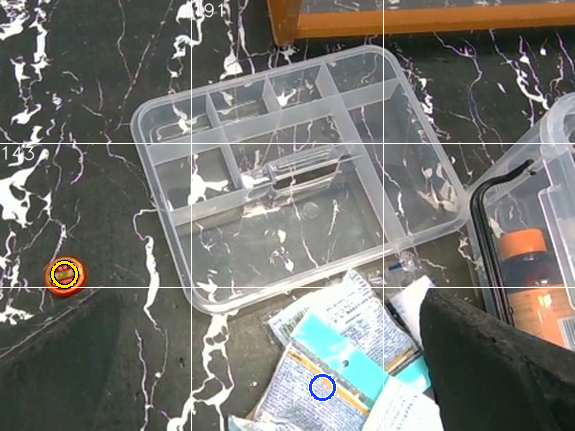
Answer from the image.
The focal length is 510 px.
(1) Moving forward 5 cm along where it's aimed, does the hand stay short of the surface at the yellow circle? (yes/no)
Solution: Yes.
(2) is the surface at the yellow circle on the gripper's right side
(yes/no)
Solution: No.
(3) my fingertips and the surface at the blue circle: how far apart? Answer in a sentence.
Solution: From the end effector fingertips to the surface at the blue circle it is 17.6 cm.
